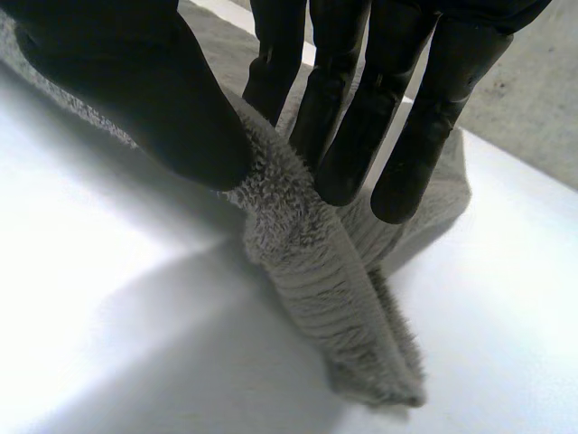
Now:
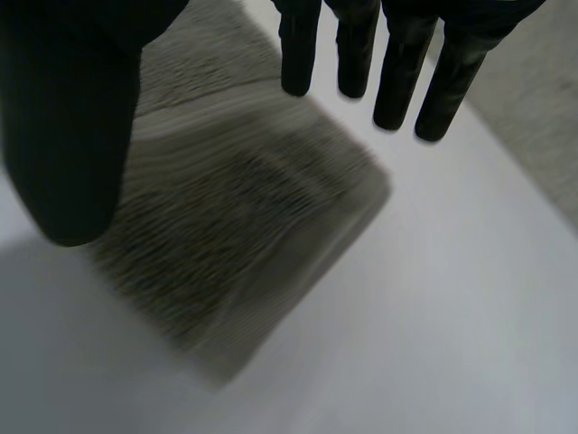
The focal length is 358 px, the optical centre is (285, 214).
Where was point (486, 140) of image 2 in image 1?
out of view
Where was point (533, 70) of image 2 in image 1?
out of view
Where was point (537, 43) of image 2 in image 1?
out of view
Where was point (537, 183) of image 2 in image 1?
out of view
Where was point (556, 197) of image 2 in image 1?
out of view
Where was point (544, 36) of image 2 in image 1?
out of view
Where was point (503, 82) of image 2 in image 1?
out of view
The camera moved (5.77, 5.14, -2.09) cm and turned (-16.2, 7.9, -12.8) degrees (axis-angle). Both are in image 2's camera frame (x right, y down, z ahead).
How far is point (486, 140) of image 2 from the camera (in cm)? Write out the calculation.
In image 1: out of view, so can't triangulate
Depth ≈ 53.1 cm
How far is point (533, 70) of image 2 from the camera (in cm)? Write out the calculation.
In image 1: out of view, so can't triangulate
Depth ≈ 49.2 cm
